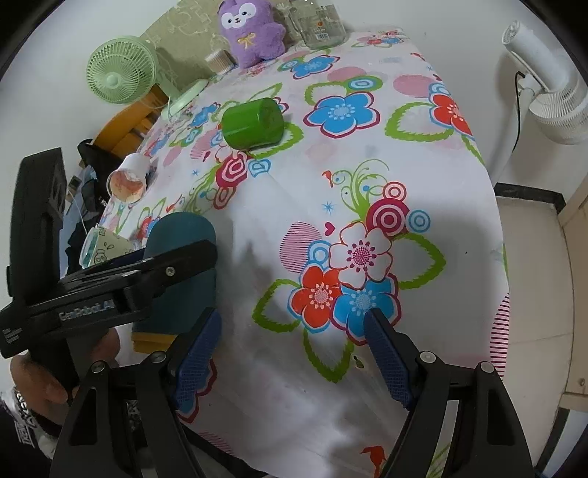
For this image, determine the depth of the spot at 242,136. Estimated at 19.8 centimeters.
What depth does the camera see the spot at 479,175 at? Its depth is about 11.9 centimeters.
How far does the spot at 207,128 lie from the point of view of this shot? Somewhere near 31.1 centimeters.
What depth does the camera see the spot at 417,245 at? Depth: 12.5 centimeters.
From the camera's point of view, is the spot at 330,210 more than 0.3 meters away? Nope.
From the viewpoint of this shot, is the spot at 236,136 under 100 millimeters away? Nope.
